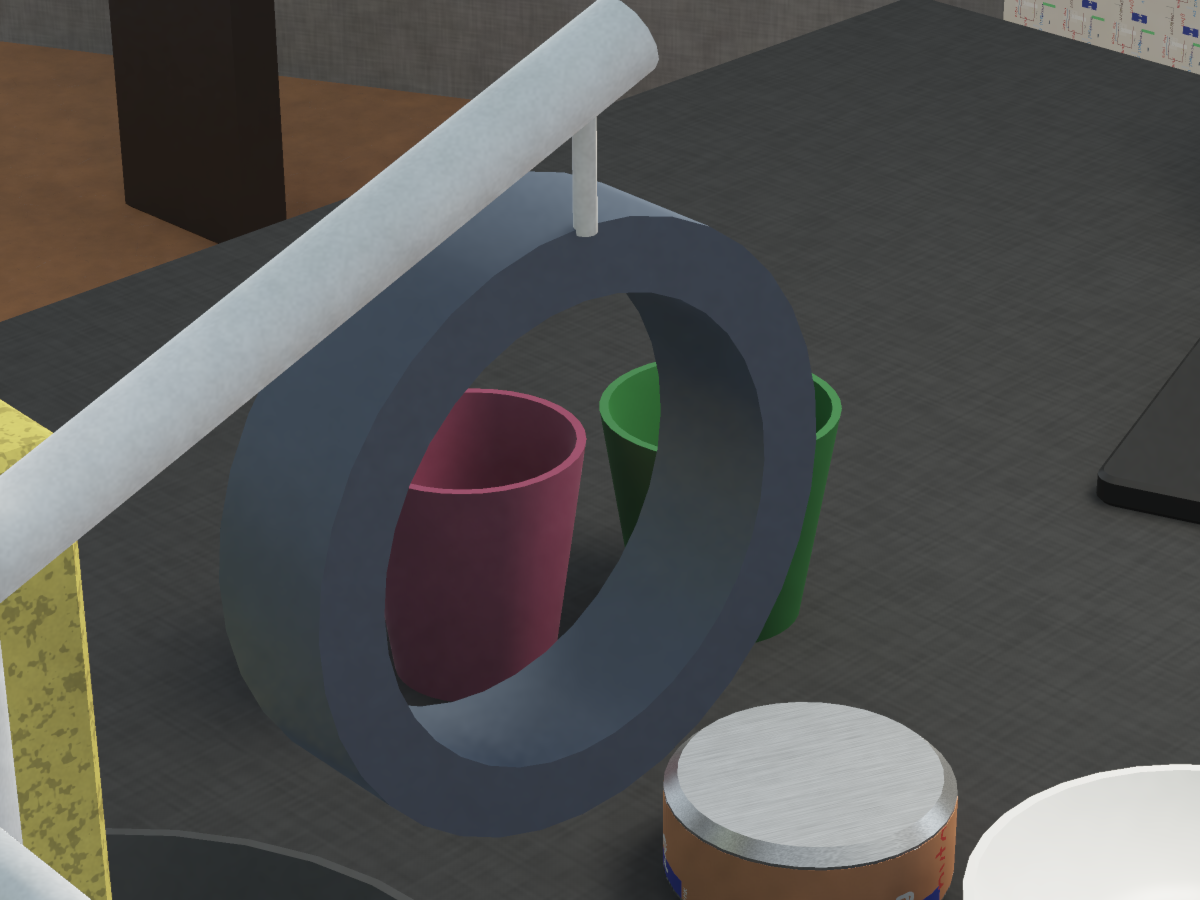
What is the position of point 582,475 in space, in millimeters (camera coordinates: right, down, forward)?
(-6, 9, 1116)

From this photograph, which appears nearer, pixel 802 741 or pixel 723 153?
pixel 802 741

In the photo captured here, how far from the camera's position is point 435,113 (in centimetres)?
415.5

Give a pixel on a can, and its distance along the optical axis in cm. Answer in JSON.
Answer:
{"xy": [808, 808], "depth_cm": 85.4}

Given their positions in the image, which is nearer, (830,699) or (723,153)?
(830,699)

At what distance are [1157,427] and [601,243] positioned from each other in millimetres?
718

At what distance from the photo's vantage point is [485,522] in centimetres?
93.3

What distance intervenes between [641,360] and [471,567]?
279 millimetres

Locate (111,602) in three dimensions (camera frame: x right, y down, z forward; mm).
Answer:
(-167, 52, 1033)

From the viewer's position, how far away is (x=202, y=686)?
0.98 m

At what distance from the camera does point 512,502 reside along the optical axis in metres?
0.93

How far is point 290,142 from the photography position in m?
4.06

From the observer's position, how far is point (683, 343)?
476mm

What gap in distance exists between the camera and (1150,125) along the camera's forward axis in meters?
1.44

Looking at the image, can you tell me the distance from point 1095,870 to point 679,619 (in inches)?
16.26

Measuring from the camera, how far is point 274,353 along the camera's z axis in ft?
1.29

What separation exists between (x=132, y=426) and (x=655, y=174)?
101.4 centimetres

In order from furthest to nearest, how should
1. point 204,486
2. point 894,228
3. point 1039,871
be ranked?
point 894,228 > point 204,486 > point 1039,871
